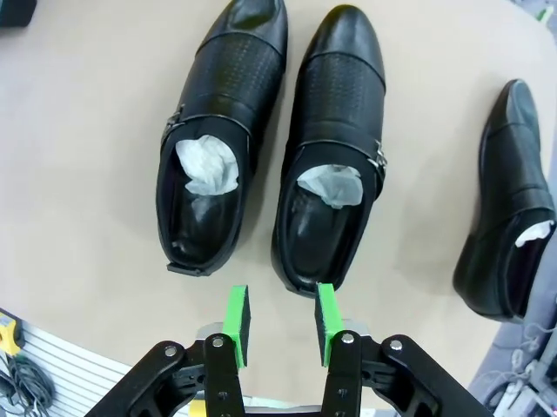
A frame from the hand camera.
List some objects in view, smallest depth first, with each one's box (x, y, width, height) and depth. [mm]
black leather shoe: [272, 5, 114, 291]; 227 mm
black leather shoe: [156, 0, 131, 275]; 227 mm
white tissue paper: [175, 135, 63, 60]; 239 mm
white tissue paper: [515, 221, 39, 27]; 241 mm
black leather shoe: [453, 80, 102, 241]; 256 mm
white tissue paper: [297, 164, 66, 45]; 261 mm

